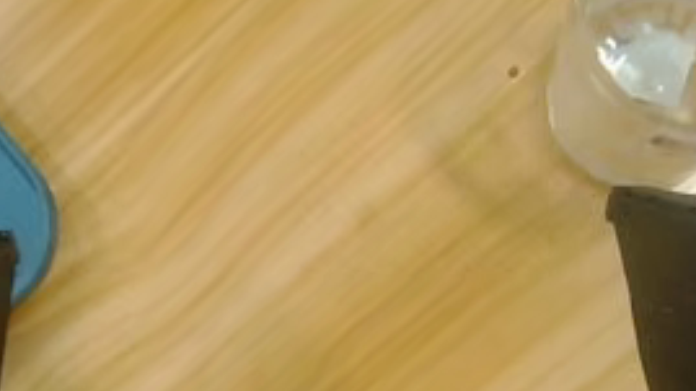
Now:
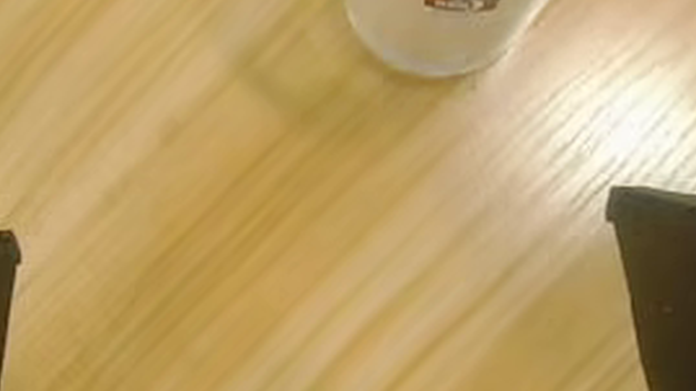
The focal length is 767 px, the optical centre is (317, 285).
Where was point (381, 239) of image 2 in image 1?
[563, 337]
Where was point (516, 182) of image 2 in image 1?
out of view
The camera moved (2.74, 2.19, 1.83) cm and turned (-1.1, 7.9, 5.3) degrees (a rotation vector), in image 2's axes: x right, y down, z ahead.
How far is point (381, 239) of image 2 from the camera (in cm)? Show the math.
Match in image 1: (563, 337)
Lens distortion: small
Without the rotation = (563, 337) rotated by (1.1, -7.9, -5.3) degrees = (454, 303)
Parallax in x = 454 − 381 = 73 px
Pixels from centre = 454 − 317 = 137 px
Depth = (focal length × move right − pixels from centre × move ahead) / parallax = (767 × 2.74 − 137 × 1.83) / 73 = (2101.58 − 250.71) / 73 = 1850.87 / 73 = 25.4 cm
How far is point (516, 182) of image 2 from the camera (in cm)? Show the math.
Match in image 1: out of view, so can't triangulate
Depth by eye ≈ 25.8 cm
